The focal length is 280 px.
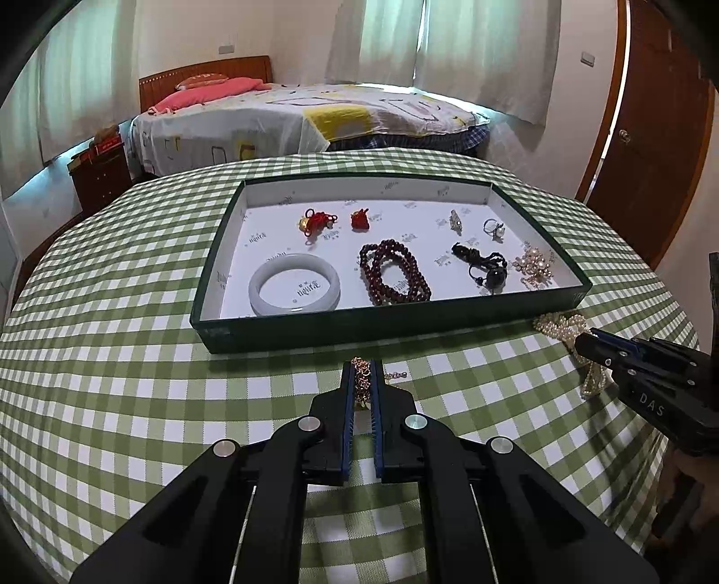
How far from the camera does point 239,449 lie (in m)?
0.064

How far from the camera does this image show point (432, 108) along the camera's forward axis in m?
1.075

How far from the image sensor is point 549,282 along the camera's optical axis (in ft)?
0.799

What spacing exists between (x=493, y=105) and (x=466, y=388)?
1773 mm

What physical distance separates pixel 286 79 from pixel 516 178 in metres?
2.539

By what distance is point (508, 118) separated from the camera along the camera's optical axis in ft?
4.124

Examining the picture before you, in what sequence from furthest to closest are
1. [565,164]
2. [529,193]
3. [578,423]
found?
[565,164], [529,193], [578,423]

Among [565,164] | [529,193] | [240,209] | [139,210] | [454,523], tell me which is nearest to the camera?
[454,523]

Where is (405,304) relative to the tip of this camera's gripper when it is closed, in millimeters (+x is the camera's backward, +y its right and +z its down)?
(-25, 24, -32)

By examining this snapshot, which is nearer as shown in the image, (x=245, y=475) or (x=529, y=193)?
(x=245, y=475)

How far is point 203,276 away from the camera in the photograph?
0.162 meters

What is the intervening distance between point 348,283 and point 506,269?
0.472 ft

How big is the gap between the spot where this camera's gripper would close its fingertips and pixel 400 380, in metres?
0.042

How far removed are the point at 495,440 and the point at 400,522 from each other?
82mm

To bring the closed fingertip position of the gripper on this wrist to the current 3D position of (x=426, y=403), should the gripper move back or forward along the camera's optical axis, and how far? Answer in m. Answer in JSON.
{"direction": "forward", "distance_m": 0.022}

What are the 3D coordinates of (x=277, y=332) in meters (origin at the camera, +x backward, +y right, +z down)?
(-0.154, -0.050, 0.018)

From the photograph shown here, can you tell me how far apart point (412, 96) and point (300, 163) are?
1293 mm

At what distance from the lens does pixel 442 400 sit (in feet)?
0.507

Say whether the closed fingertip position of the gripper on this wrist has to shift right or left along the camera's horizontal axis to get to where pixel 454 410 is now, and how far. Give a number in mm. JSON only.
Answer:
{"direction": "right", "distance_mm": 55}

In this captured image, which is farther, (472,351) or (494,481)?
(472,351)

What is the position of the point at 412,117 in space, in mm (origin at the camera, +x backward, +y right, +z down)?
(-802, 172, -639)

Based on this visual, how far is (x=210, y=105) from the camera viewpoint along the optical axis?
102.1 cm

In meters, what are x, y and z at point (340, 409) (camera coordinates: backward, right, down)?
(-0.089, -0.008, 0.037)

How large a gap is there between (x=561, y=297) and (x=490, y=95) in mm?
1662

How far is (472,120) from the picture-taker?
1211 mm

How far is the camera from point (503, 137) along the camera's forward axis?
4.439 feet

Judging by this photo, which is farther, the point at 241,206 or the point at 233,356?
the point at 241,206
